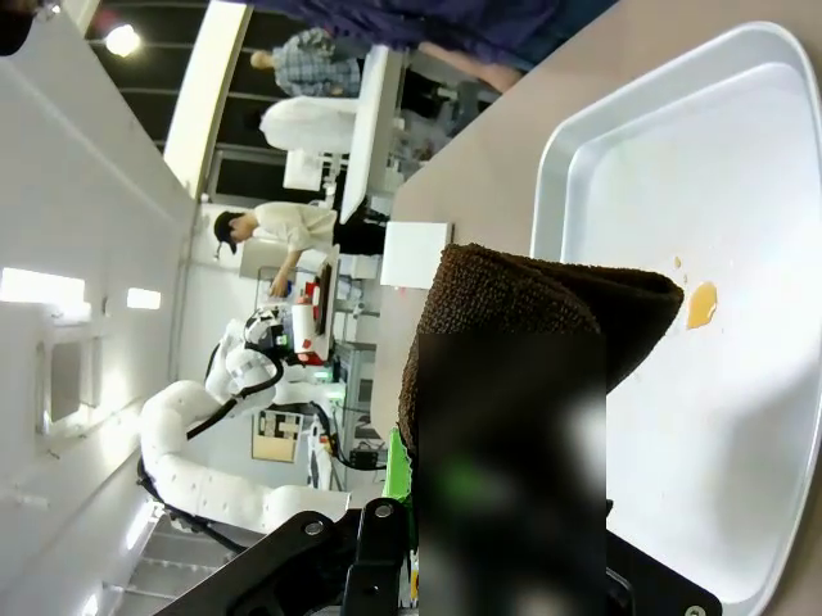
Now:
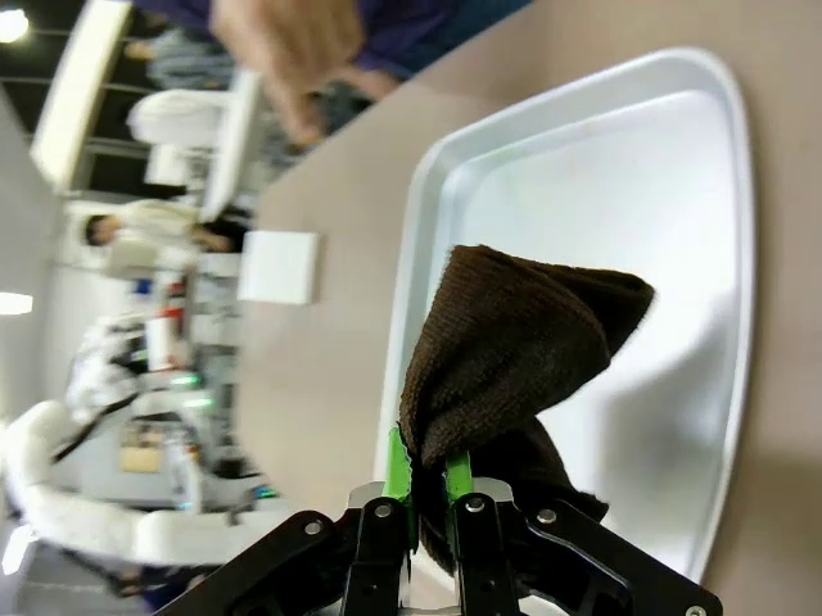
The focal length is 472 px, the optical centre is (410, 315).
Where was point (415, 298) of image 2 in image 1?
hidden
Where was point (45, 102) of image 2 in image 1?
[174, 111]
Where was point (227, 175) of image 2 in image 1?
[360, 177]
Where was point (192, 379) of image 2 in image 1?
[327, 373]
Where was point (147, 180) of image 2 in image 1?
[278, 184]
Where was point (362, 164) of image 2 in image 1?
[491, 155]
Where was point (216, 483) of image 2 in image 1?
[346, 472]
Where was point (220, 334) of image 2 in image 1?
[356, 331]
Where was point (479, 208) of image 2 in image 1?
[598, 187]
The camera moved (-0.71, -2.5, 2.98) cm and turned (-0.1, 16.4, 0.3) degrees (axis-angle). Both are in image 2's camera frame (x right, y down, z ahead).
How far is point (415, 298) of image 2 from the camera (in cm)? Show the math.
In image 1: hidden, so can't triangulate
Estimated depth ≈ 41.6 cm
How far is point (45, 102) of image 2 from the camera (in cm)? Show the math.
In image 1: (174, 111)
Lens distortion: too large to triangulate
Estimated depth ≈ 347.7 cm
